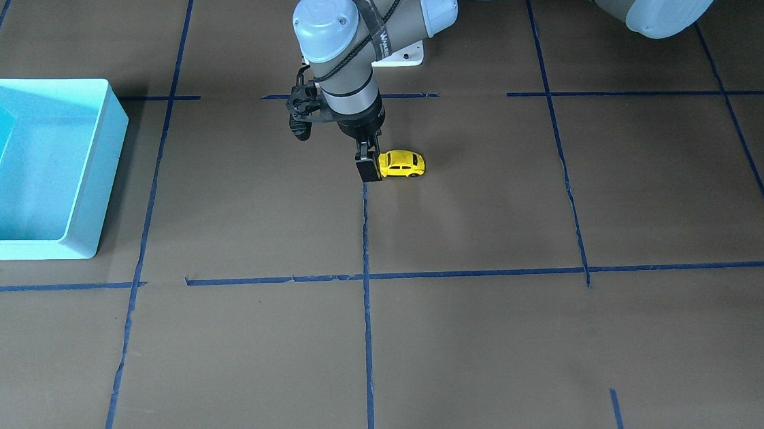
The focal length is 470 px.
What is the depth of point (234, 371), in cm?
75.7
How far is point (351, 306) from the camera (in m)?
0.812
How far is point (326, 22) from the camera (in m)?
0.521
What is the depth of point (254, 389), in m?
0.753
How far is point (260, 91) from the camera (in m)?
0.986
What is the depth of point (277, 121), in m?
0.959
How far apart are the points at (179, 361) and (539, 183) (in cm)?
71.9
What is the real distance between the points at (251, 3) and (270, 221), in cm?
55.5
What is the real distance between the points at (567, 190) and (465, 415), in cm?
46.8
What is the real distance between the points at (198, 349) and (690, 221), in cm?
92.8
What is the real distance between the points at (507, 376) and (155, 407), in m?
0.562
